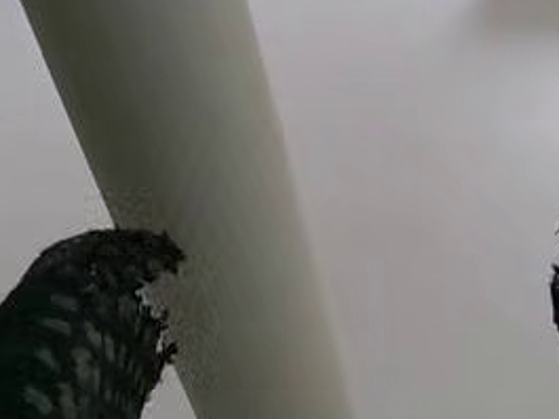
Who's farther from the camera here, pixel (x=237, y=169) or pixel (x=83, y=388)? Pixel (x=237, y=169).
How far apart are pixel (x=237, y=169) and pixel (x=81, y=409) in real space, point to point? Roughly 4 centimetres.
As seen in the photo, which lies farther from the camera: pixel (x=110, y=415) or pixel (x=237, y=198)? Pixel (x=237, y=198).
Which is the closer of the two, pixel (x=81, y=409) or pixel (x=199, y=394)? Pixel (x=81, y=409).
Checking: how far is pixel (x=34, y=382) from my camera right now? Roughly 7 centimetres.
